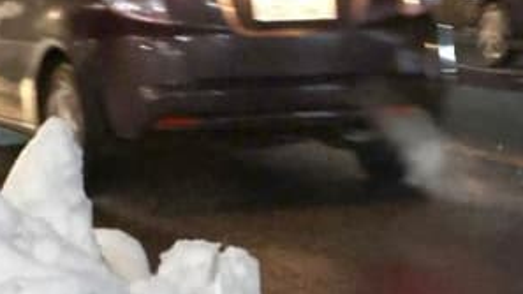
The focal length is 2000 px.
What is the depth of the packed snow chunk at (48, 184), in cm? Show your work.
Opposite edges: (58, 118), (58, 236)
Physical size ≈ 27.8 cm
Size in pixels = 236 - 118 = 118 px
Distance from the camera = focal length × physical size / size in pixels = 2000 × 27.8 / 118 = 471.2 cm
